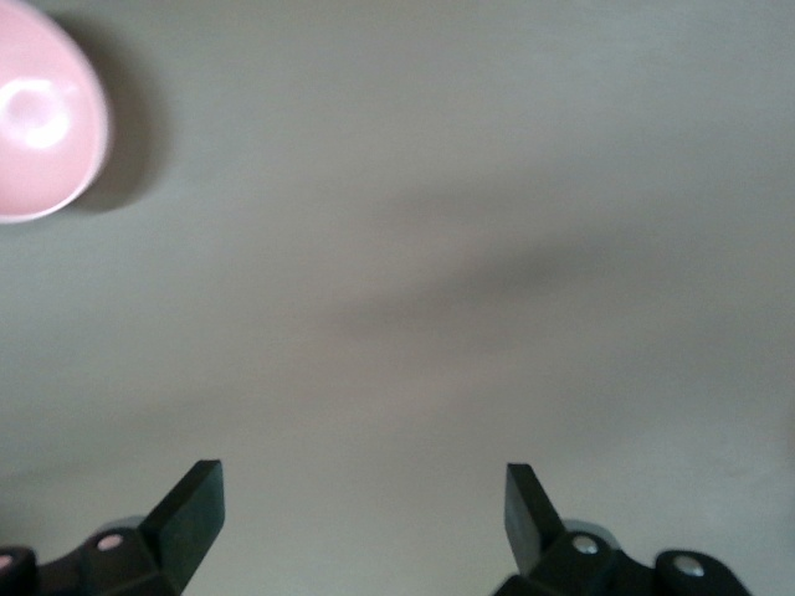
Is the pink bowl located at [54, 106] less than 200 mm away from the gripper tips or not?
no
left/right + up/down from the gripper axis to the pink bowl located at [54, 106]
left by 240 mm, then up by 179 mm
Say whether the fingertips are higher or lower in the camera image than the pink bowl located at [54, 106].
lower
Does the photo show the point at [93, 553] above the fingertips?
no
